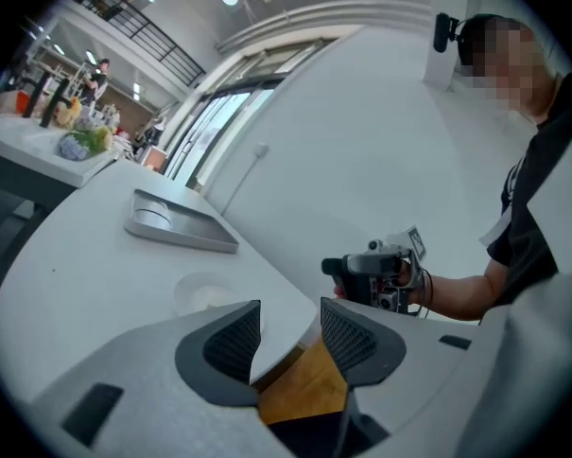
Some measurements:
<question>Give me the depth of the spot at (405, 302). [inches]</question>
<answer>7.3 in</answer>
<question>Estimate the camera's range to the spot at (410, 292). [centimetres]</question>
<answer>19.3 cm</answer>
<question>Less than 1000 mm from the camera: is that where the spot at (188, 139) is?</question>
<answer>no</answer>
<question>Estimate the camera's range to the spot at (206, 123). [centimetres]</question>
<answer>214.8 cm</answer>
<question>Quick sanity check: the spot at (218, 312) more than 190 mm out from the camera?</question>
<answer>no</answer>
